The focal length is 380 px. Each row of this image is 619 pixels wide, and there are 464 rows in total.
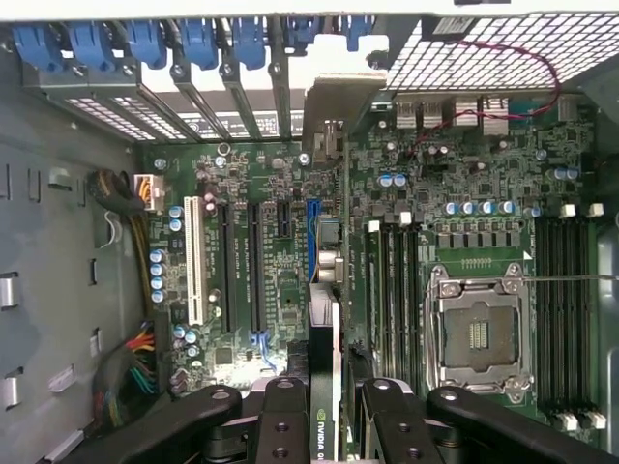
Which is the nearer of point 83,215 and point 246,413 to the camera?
point 246,413

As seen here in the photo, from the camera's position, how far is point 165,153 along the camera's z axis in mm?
266

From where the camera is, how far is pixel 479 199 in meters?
0.272

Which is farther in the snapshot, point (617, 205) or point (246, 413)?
point (617, 205)

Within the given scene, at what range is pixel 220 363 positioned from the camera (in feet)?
0.880

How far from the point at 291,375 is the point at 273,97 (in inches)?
5.12

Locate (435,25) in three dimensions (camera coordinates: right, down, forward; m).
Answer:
(0.045, -0.074, 0.132)

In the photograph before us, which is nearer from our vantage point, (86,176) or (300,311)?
(86,176)

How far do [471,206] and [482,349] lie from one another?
103mm

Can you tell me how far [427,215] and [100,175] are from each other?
20.9 cm

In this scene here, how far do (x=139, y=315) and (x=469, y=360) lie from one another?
0.769 ft

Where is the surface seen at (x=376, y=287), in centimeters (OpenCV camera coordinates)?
(4.8, 3.6, 26.8)

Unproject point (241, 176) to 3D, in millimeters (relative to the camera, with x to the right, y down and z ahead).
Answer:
(-47, -42, 268)

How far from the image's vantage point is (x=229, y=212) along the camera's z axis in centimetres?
26.5

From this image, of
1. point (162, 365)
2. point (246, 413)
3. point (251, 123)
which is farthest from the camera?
point (162, 365)

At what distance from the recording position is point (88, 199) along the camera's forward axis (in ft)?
0.673

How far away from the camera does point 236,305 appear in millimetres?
267

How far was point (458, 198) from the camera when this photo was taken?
27.1cm

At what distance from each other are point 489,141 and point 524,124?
2.9 centimetres

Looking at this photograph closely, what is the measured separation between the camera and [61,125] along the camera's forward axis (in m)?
0.181

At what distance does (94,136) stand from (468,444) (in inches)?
8.86

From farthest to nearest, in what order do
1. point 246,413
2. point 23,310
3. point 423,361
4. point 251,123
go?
point 423,361, point 251,123, point 23,310, point 246,413

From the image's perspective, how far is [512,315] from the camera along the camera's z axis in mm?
272
